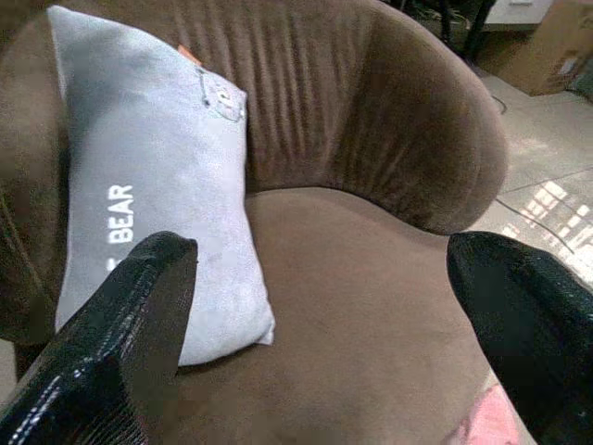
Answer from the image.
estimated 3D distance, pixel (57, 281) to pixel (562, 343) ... 0.489 m
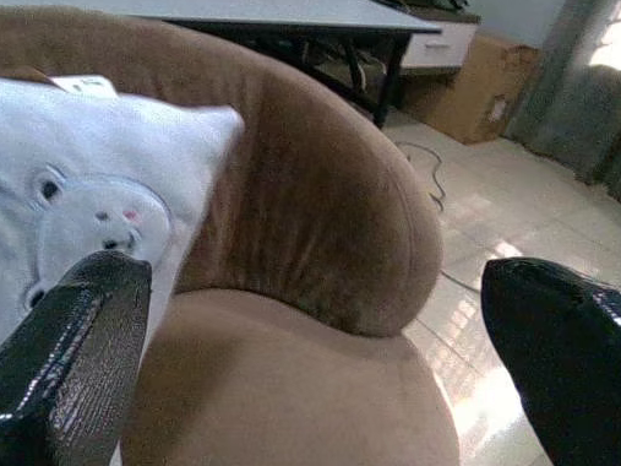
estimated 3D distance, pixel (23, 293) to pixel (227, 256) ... 0.462 m
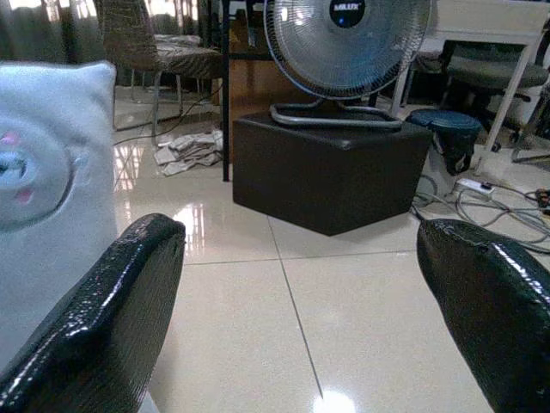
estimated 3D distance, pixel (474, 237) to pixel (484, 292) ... 0.013 m
